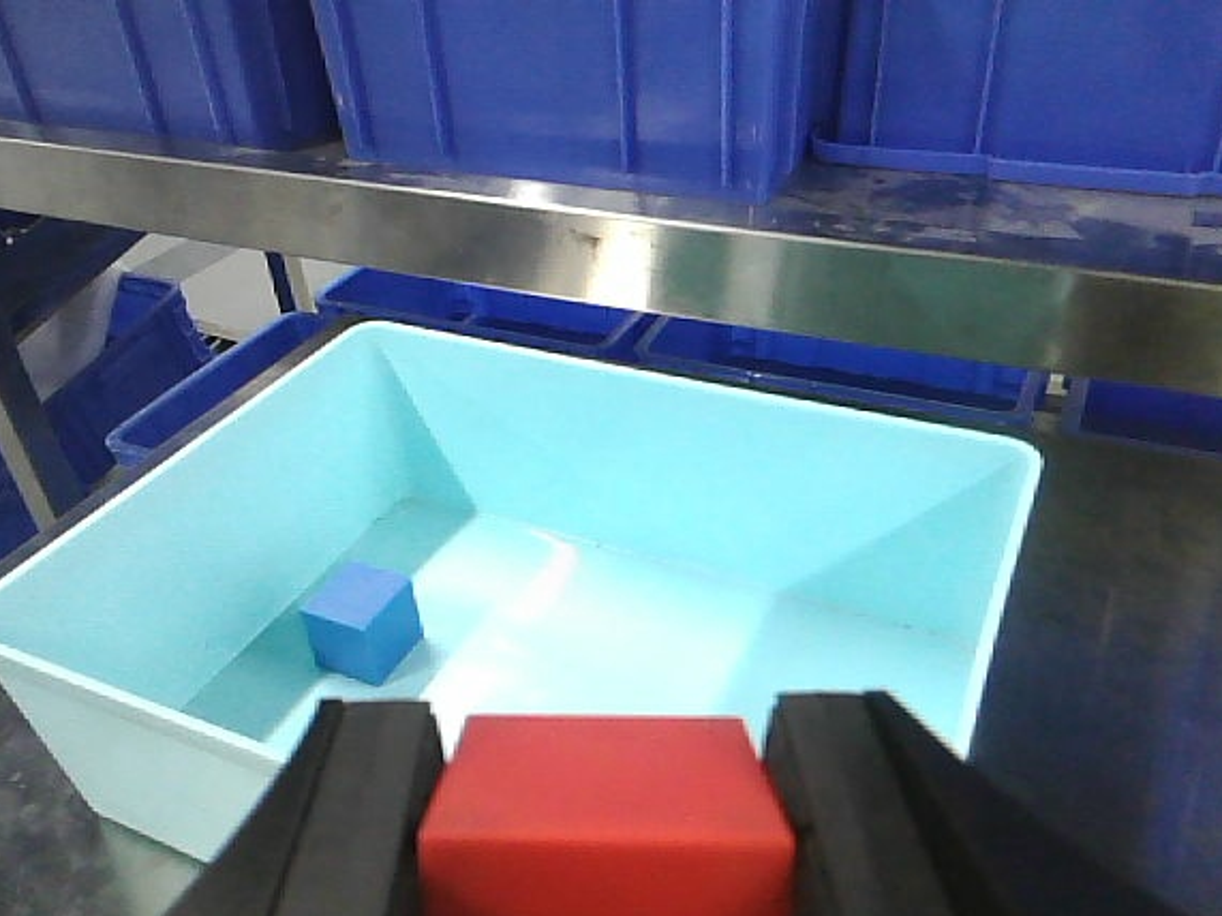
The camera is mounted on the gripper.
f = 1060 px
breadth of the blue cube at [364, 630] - 4.6 cm
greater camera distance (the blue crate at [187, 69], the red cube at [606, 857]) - the blue crate
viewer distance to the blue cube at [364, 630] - 43.1 cm
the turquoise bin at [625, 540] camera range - 51.4 cm
